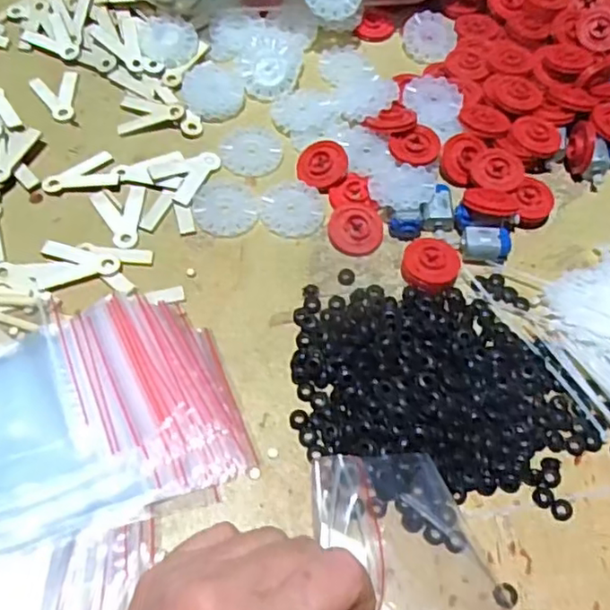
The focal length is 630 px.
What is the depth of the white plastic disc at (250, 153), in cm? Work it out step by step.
Endpoints: (218, 153), (283, 153)
Actual size ≈ 4.2 cm
Size in pixels = 283 - 218 = 65 px
Distance from the camera = focal length · actual size / size in pixels = 630 · 4.2 / 65 = 40.7 cm
